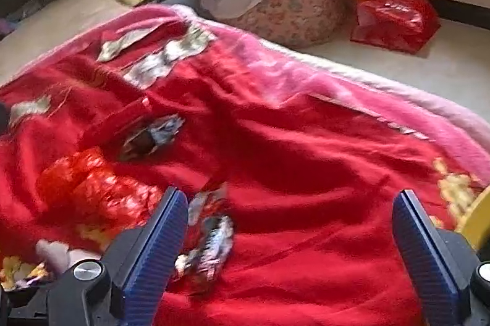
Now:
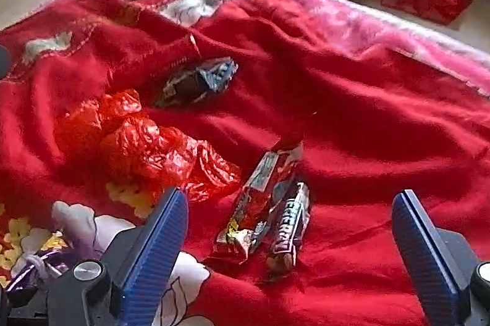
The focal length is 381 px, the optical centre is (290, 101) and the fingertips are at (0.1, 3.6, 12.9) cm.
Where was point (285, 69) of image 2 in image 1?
[219, 121]
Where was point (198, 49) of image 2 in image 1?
[151, 108]
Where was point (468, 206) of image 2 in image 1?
[365, 228]
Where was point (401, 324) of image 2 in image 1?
out of view
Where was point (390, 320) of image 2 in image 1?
[291, 324]
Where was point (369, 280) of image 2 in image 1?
[279, 293]
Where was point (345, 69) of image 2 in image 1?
[268, 118]
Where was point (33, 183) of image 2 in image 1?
[20, 227]
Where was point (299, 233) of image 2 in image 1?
[218, 256]
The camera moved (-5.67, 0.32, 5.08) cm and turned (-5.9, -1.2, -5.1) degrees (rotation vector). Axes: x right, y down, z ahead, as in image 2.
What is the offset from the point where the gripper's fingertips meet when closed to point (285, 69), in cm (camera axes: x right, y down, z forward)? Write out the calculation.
In image 1: (219, 121)
Lens distortion: small
Corrected for the turn = (219, 121) rotated by (5.9, 1.2, 5.1) degrees = (227, 76)
Disparity in x = 227 - 285 = -58 px
Pixels from centre = 227 - 290 = -63 px
Depth = (focal length * move right - pixels from centre * move ahead) / disparity = (381 * (-5.67) - (-63) * 5.08) / (-58) = (-2160.27 - (-320.04)) / (-58) = -1840.23 / (-58) = 31.7 cm
Right of the camera = (x - centre x) * depth / focal length = (285 - 290) * 31.7 / 381 = -0.4 cm
Down from the camera = (y - centre y) * depth / focal length = (69 - 101) * 31.7 / 381 = -2.7 cm
Offset = (right, down, depth) - fingertips = (-0.4, -2.7, 31.7) - (0.1, 3.6, 12.9) = (-0.5, -6.3, 18.8) cm
Between the fingers? no
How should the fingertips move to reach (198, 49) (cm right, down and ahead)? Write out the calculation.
In image 1: (151, 108)
Lens distortion: too large to triangulate
Depth by eye ~ 35.7 cm
Right of the camera ~ -8.9 cm
Down from the camera ~ -5.0 cm
Offset = (right, down, depth) - fingertips = (-8.9, -5.0, 35.7) - (0.1, 3.6, 12.9) = (-9.0, -8.6, 22.8) cm
Between the fingers? no
